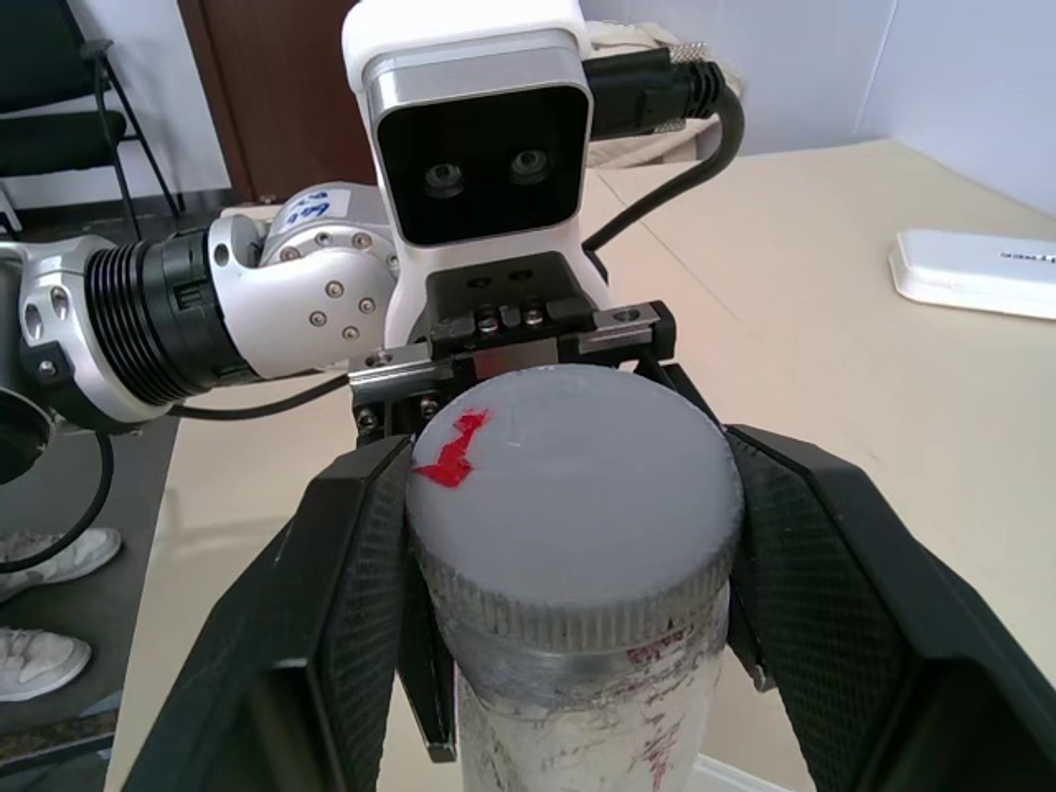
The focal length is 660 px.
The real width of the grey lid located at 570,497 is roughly 4 centimetres.
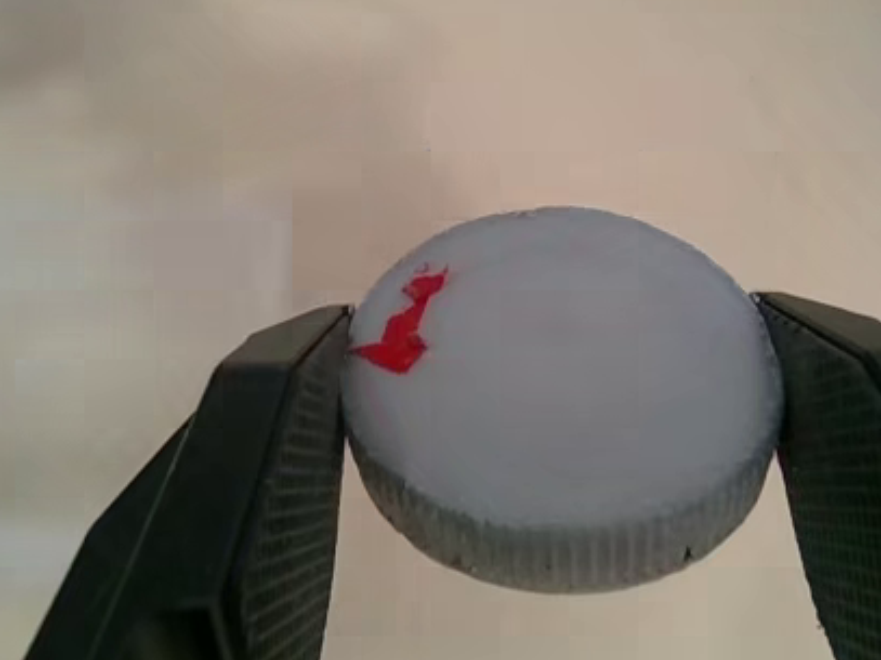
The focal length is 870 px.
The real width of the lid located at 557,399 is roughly 5 centimetres.
